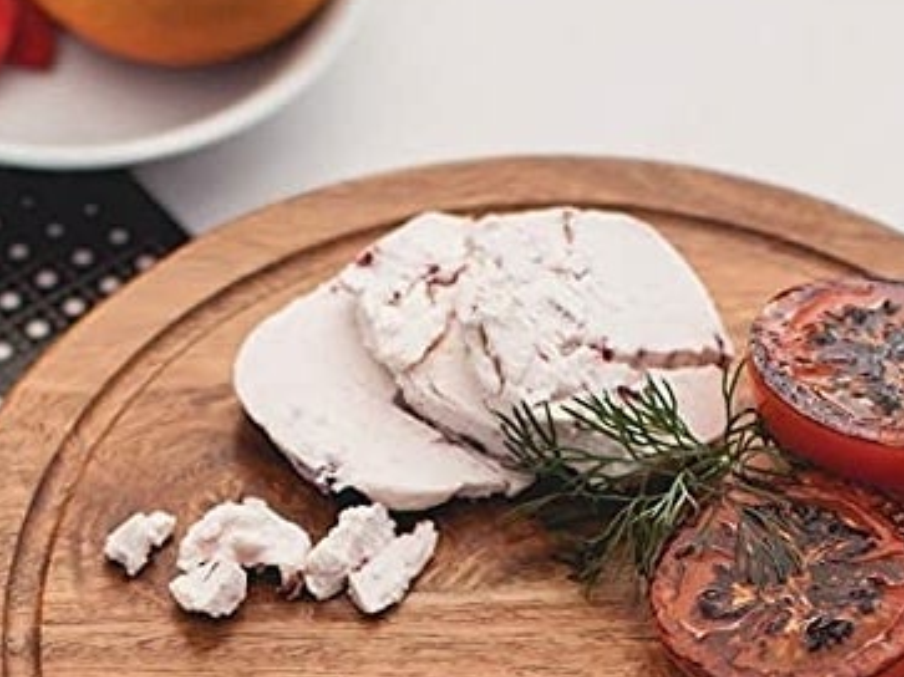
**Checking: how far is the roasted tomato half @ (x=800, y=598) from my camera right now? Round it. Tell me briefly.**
28 inches or so.

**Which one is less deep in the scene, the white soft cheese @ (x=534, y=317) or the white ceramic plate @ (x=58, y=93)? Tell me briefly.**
the white soft cheese

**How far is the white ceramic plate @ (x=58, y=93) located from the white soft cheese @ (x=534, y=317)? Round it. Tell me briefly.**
Approximately 6 inches.

